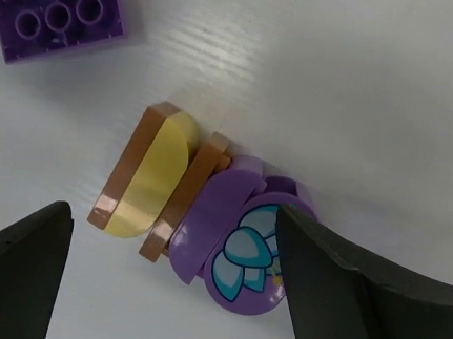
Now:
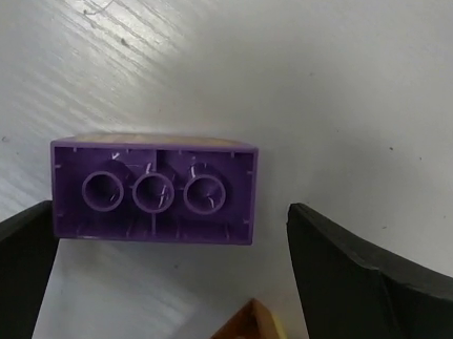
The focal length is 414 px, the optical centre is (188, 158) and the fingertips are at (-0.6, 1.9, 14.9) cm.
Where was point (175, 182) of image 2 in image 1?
[71, 6]
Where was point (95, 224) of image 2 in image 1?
[27, 48]
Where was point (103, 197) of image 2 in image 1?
[30, 30]
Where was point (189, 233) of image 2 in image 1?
[85, 39]
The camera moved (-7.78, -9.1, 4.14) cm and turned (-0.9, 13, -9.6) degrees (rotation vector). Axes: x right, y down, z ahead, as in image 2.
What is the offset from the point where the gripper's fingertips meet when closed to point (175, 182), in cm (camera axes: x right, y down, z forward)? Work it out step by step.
Match in image 1: (71, 6)
Lens distortion: small
With the camera's turn undone = (71, 6) rotated by (0.9, -13, 9.6) degrees = (-8, -43)
Shift in y = -43 - 182 = -225 px
Pixels from centre = -43 - 158 = -201 px
Depth = (focal length * move down - pixels from centre * move ahead) / shift = (414 * (-9.1) - (-201) * 4.14) / (-225) = (-3767.4 - (-832.14)) / (-225) = -2935.26 / (-225) = 13.0 cm
Right of the camera = (x - centre x) * depth / focal length = (175 - 188) * 13.0 / 414 = -0.4 cm
Down from the camera = (y - centre y) * depth / focal length = (182 - 158) * 13.0 / 414 = 0.8 cm
From the fingertips = (right, down, depth) - fingertips = (-0.4, 0.8, 13.0) - (-0.6, 1.9, 14.9) = (0.2, -1.1, -1.9) cm
Between the fingers? no
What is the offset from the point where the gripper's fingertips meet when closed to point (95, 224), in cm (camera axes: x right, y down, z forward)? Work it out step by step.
Match in image 1: (27, 48)
Lens distortion: small
With the camera's turn undone = (27, 48) rotated by (0.9, -13, 9.6) degrees = (-69, -10)
Shift in y = -10 - 224 = -234 px
Pixels from centre = -10 - 158 = -168 px
Depth = (focal length * move down - pixels from centre * move ahead) / shift = (414 * (-9.1) - (-168) * 4.14) / (-234) = (-3767.4 - (-695.52)) / (-234) = -3071.88 / (-234) = 13.1 cm
Right of the camera = (x - centre x) * depth / focal length = (95 - 188) * 13.1 / 414 = -2.9 cm
Down from the camera = (y - centre y) * depth / focal length = (224 - 158) * 13.1 / 414 = 2.1 cm
From the fingertips = (right, down, depth) - fingertips = (-2.9, 2.1, 13.1) - (-0.6, 1.9, 14.9) = (-2.3, 0.2, -1.8) cm
Between the fingers? maybe
